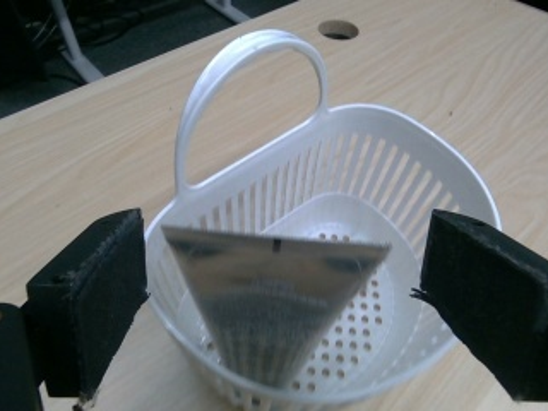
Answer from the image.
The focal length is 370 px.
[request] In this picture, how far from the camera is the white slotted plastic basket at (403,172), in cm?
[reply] Somewhere near 22.0 cm.
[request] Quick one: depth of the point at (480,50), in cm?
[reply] Roughly 44.6 cm from the viewpoint.
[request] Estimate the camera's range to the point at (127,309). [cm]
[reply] Maybe 8.3 cm.
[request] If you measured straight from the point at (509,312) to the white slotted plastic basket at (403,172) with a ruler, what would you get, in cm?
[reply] I get 15.5 cm.
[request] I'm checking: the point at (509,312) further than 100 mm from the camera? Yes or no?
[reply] no
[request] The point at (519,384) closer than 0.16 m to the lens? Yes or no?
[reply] yes
